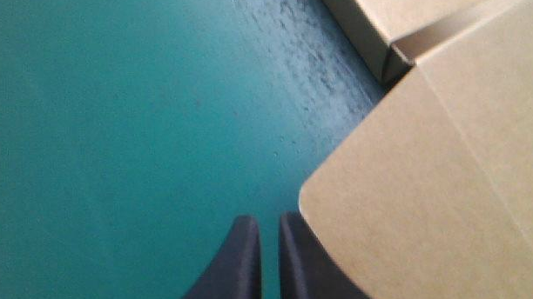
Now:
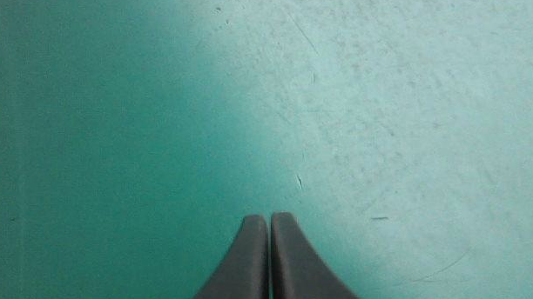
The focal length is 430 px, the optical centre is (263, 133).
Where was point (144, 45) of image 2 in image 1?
[212, 190]
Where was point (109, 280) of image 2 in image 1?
out of view
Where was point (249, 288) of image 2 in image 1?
on the gripper
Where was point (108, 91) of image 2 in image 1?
[186, 234]
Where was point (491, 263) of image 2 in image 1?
out of view
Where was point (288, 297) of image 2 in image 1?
on the gripper
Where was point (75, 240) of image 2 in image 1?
out of view
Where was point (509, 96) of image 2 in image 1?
out of view
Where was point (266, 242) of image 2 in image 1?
on the gripper
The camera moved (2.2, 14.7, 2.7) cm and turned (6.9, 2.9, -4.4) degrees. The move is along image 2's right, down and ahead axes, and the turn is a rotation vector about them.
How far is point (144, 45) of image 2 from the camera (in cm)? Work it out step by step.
Match in image 1: (212, 190)
Lens distortion: small
Corrected for the turn = (212, 190) rotated by (-6.9, -2.9, 4.4) degrees = (182, 239)
Parallax in y = 239 - 45 = 194 px
Pixels from centre = 239 - 133 = 106 px
Depth = (focal length · move down - pixels from centre · move ahead) / parallax = (430 · 14.7 - 106 · 2.7) / 194 = (6321 - 286.2) / 194 = 6034.8 / 194 = 31.1 cm
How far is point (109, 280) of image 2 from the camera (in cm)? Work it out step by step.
Match in image 1: out of view, so can't triangulate
Depth ≈ 26.7 cm
